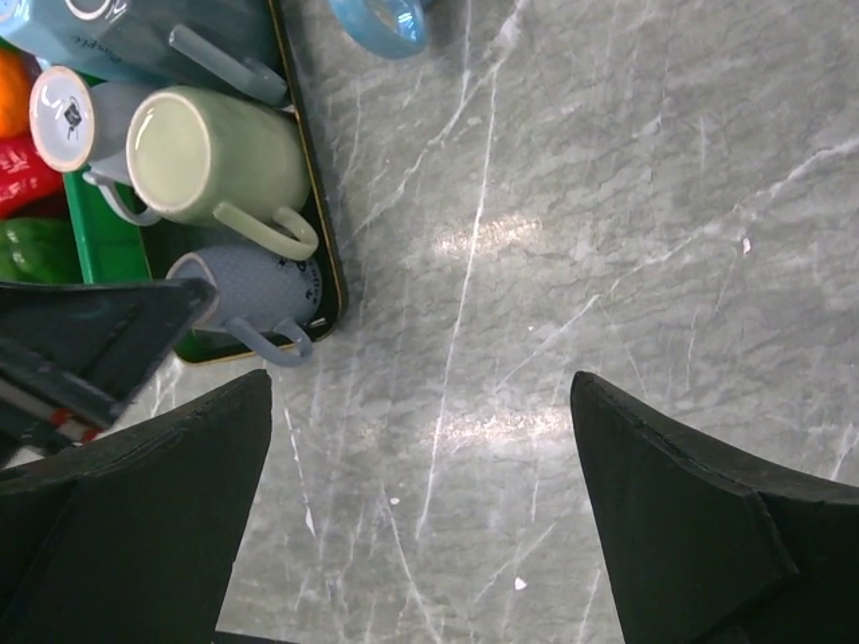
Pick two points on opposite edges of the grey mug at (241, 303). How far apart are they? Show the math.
Physical span ≈ 5.9 cm
Opposite edges: (233, 336), (256, 247)
Apparent span = √((256 − 233)² + (336 − 247)²) = 92 px
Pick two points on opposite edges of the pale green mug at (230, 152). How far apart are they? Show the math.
Physical span ≈ 8.1 cm
Opposite edges: (214, 224), (242, 101)
Apparent span = √((242 − 214)² + (224 − 101)²) = 126 px
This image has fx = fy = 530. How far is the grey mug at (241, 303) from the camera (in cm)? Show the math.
Distance from the camera = focal length × physical span / apparent span = 530 × 5.9 / 92 = 34.0 cm
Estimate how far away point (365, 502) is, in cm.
41.2
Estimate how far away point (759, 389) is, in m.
0.29
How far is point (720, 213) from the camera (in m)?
0.29
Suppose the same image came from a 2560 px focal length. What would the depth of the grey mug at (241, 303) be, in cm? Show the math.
Distance from the camera = focal length × physical span / apparent span = 2560 × 5.9 / 92 = 164.2 cm
